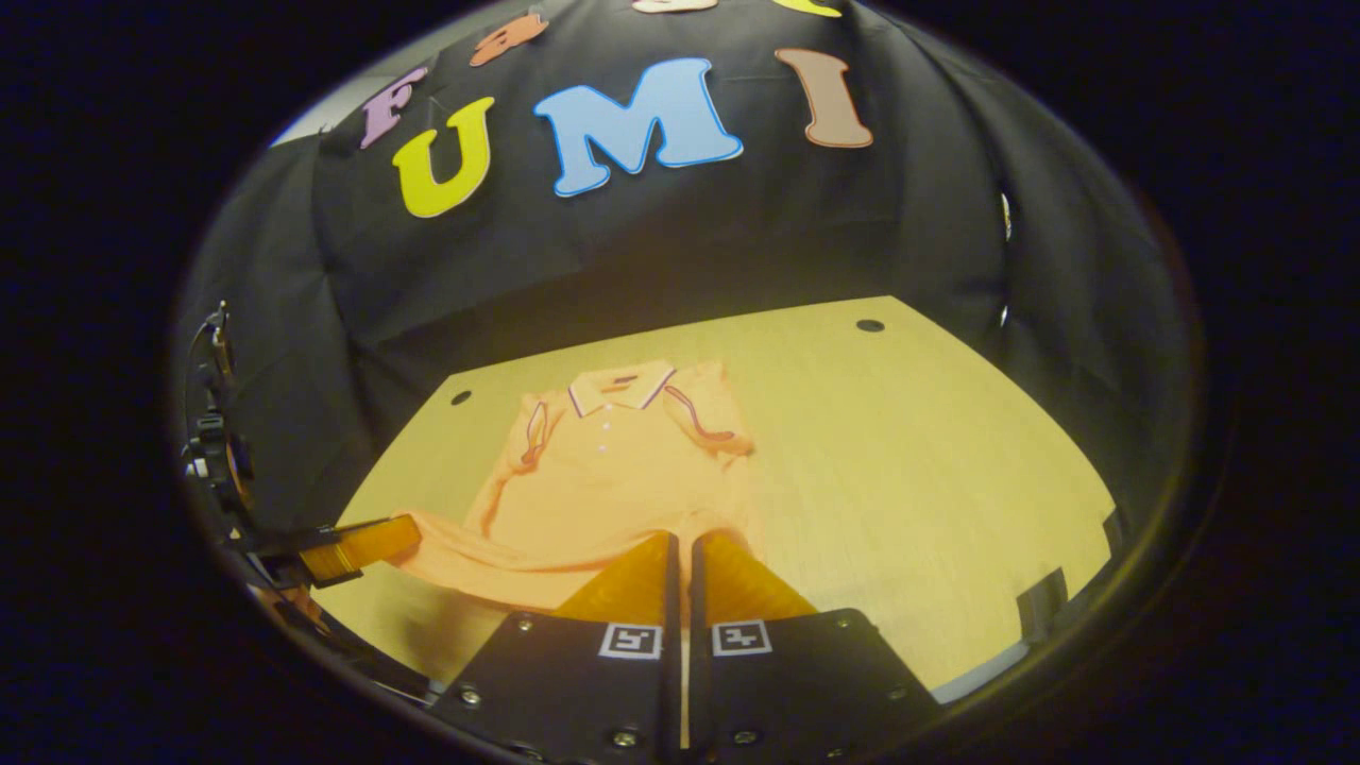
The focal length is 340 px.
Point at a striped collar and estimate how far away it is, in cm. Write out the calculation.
Location: (625, 386)
Opposite edges: (571, 398), (666, 381)
Apparent size = sqrt((666 - 571)^2 + (398 - 381)^2) = 97 px
Actual size ≈ 15.6 cm
Depth = focal length * actual size / apparent size = 340 * 15.6 / 97 = 54.7 cm
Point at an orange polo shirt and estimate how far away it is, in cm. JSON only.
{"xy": [621, 465], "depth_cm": 38.1}
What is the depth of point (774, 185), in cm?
49.5
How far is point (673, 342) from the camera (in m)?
0.638
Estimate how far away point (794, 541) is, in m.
0.260
